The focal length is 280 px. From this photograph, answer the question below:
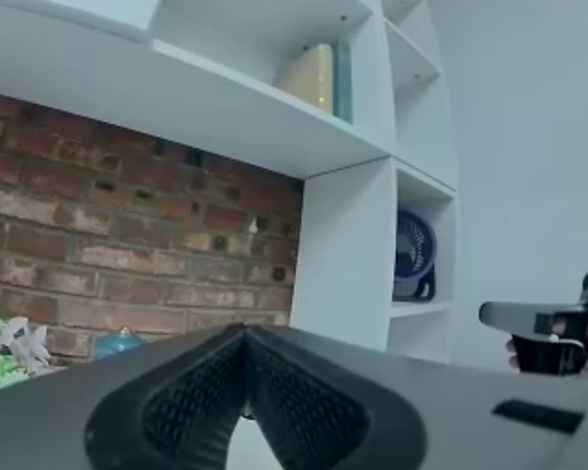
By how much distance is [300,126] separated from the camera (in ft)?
1.322

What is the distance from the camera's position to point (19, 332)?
29.1 cm

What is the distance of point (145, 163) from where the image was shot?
515 mm

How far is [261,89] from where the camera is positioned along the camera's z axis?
0.315 m

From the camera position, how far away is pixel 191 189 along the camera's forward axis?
1.908 ft

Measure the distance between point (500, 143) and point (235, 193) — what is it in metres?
0.792

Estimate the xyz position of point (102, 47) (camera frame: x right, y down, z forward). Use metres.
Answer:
(-0.208, -0.203, 0.217)

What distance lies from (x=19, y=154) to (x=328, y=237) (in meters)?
0.637

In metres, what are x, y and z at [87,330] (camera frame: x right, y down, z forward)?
(-0.387, 0.203, 0.453)

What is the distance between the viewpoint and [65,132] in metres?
0.410

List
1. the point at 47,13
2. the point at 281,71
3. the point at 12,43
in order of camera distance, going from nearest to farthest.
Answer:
the point at 47,13 → the point at 12,43 → the point at 281,71

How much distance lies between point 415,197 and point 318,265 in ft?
0.983

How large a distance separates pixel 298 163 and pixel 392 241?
0.243m

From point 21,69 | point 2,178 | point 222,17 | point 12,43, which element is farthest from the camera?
point 222,17

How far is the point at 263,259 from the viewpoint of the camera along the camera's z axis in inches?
27.53

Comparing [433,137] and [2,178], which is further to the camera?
[433,137]

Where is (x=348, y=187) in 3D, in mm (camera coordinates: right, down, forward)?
(108, -91, 548)

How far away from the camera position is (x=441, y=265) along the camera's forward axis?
25.95 inches

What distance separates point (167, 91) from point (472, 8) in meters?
1.156

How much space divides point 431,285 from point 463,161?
1.596 ft

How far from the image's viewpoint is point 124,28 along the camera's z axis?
0.198m

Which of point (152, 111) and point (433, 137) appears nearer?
point (152, 111)

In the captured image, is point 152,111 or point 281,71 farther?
point 281,71
